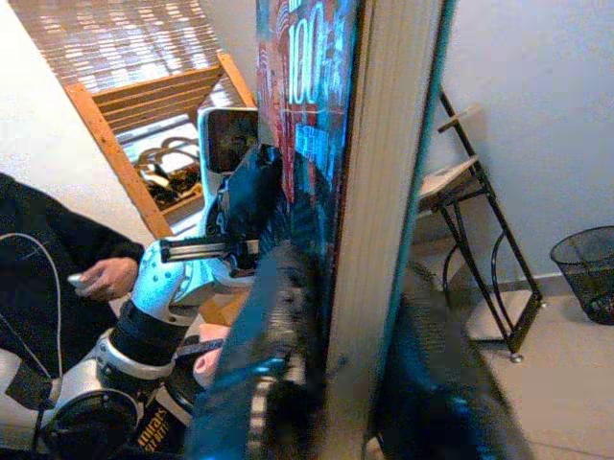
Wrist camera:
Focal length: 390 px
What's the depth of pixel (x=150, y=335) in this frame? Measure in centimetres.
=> 31.9 cm
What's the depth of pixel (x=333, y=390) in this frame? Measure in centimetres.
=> 6.7 cm
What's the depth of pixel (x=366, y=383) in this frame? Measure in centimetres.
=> 6.7 cm
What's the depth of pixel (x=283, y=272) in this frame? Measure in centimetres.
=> 7.2 cm
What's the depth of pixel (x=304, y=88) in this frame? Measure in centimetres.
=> 8.7 cm
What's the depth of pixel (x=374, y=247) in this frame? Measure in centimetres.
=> 6.1 cm
